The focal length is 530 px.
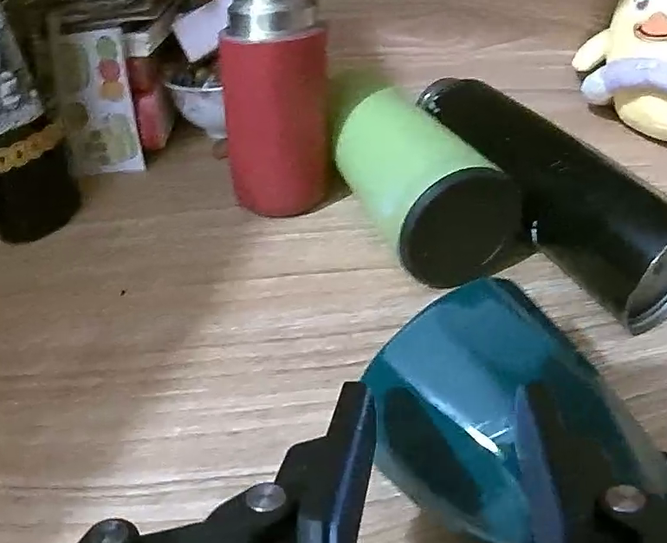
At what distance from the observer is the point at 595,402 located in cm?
12.2

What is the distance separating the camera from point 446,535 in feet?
0.528

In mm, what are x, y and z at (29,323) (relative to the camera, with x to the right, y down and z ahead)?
(-166, 27, 252)

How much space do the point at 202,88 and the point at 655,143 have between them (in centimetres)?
38.3

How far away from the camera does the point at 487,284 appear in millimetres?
148

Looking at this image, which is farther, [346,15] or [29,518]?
[346,15]

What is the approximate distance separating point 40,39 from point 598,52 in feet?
1.547

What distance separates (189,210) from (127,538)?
27.4cm

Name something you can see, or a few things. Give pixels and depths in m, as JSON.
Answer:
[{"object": "wooden table", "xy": [100, 363], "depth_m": 0.230}, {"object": "teal faceted cup", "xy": [491, 405], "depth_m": 0.121}]

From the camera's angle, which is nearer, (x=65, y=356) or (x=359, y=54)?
(x=65, y=356)

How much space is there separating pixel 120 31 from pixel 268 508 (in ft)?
1.080

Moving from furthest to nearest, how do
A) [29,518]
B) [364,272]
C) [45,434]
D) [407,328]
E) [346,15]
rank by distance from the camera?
[346,15] → [364,272] → [45,434] → [29,518] → [407,328]

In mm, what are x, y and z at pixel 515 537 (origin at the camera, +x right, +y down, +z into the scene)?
(43, 67, 115)

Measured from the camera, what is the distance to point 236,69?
0.262 meters

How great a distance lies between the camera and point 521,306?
0.468 ft

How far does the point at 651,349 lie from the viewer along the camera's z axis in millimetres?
218

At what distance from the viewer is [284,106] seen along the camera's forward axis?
0.894 ft

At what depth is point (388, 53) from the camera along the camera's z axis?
45.6 centimetres
